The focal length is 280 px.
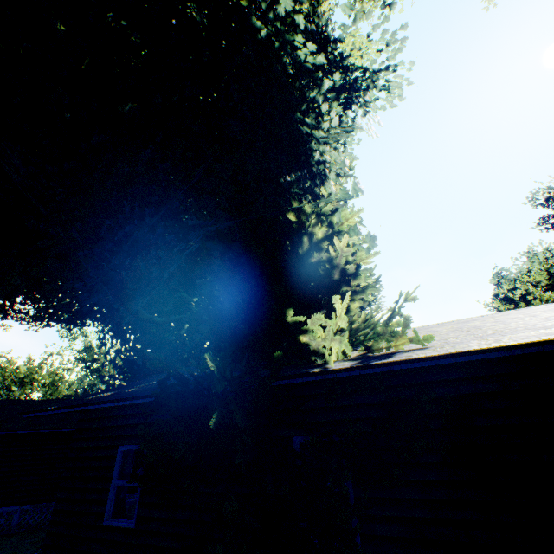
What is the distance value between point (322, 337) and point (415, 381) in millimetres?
1840

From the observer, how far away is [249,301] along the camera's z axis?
7.16m

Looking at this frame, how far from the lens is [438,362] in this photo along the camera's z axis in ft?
12.9

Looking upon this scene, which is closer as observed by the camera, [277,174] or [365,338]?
[365,338]

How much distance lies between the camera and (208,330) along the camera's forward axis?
7.70 m

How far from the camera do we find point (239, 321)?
6859 mm

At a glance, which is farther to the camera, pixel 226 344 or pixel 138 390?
pixel 226 344

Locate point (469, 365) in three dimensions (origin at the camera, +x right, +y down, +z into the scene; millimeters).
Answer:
(3297, 1519, 4742)

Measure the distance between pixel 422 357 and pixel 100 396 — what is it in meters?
8.01

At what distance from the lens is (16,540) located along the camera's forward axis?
12602mm

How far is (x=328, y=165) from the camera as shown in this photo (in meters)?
6.76

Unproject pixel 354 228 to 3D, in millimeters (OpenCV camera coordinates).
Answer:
(2290, -1420, 8188)

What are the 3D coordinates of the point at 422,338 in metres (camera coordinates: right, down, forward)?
(2.58, 1.09, 4.90)

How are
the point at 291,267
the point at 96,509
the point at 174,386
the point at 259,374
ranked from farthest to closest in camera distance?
the point at 96,509, the point at 291,267, the point at 174,386, the point at 259,374

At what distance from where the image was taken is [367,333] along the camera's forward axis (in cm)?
551

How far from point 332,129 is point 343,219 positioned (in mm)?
2344

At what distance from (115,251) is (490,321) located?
9355 millimetres

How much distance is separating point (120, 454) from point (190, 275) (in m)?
5.53

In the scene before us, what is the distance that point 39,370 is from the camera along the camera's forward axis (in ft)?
238

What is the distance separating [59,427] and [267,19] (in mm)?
20502

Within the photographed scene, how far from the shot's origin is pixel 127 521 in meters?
6.34

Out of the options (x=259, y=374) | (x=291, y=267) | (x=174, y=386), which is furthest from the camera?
(x=291, y=267)

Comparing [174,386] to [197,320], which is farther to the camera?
[197,320]
